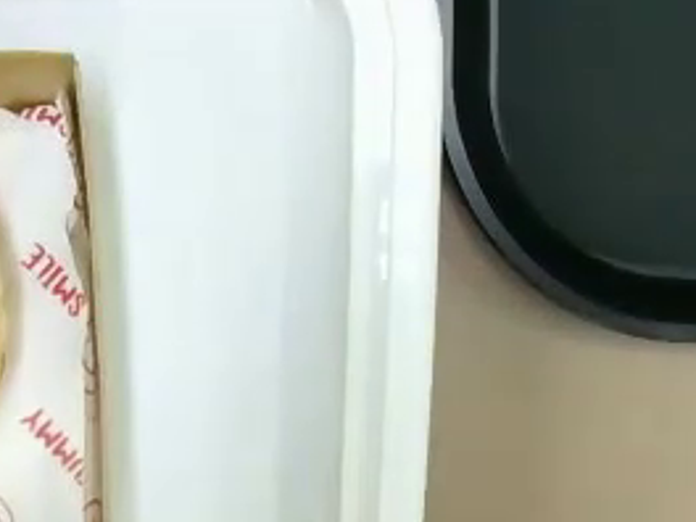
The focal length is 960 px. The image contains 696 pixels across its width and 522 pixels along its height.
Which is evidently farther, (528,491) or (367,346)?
(528,491)

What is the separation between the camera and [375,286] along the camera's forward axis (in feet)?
0.698

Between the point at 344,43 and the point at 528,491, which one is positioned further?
the point at 528,491

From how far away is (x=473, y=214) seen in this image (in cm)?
22.3

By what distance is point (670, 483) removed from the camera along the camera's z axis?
23.4 cm

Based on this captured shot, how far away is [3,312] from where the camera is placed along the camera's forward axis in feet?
0.747

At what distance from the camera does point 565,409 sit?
0.233 meters

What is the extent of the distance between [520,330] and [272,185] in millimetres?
69

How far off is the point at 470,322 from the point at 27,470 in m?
0.119

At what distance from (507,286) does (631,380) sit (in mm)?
40

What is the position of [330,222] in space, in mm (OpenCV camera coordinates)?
(-4, -9, 224)

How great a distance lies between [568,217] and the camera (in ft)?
0.751

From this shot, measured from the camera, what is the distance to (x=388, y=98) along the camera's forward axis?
20.9 cm

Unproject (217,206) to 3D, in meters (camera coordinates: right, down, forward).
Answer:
(-0.031, -0.013, 0.226)

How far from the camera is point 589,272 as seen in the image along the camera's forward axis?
0.742ft

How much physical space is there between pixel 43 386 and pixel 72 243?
4.3 cm

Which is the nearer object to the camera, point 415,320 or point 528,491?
point 415,320

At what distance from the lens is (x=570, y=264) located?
22.5cm

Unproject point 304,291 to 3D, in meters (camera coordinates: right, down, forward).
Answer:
(-0.010, 0.007, 0.227)

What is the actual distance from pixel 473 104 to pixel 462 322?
52 mm

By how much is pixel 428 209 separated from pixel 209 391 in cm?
7.1
